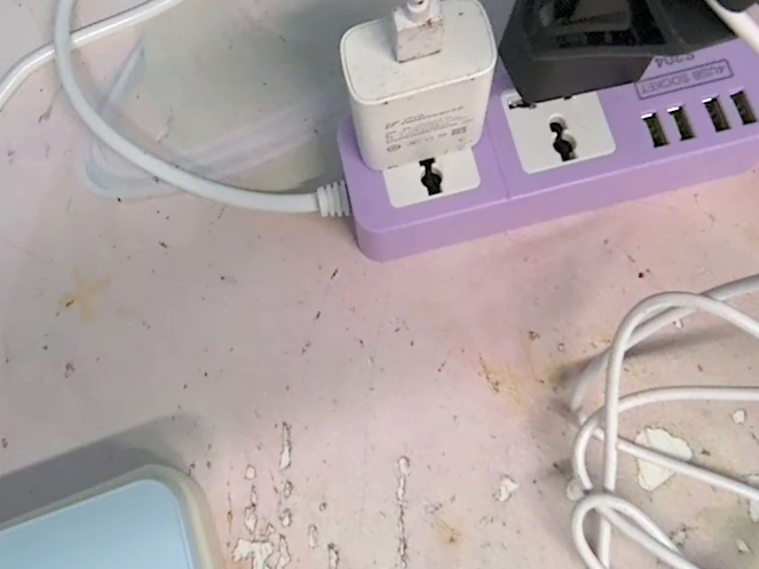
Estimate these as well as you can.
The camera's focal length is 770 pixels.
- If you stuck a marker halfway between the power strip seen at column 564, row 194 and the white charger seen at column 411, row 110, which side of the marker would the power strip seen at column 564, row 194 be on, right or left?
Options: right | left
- right
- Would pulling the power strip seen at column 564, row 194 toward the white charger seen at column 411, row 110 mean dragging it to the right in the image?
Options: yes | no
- no
